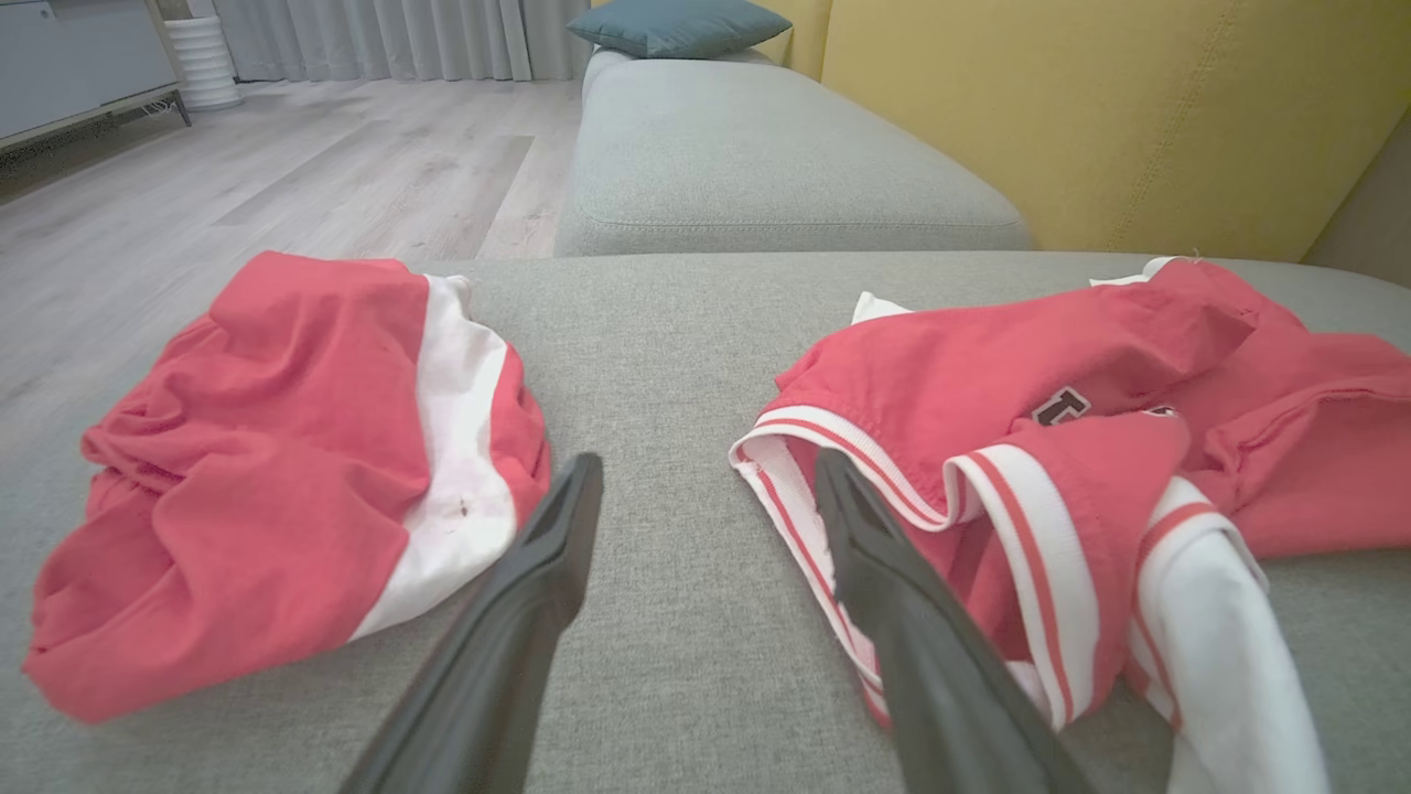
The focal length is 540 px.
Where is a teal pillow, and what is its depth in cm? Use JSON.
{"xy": [654, 29], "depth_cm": 137.1}
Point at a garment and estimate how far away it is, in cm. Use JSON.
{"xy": [217, 547], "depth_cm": 13.8}
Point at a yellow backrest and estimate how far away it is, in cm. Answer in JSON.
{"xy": [1173, 122], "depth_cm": 51.2}
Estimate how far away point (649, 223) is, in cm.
55.8
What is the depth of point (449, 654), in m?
0.065
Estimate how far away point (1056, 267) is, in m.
0.405
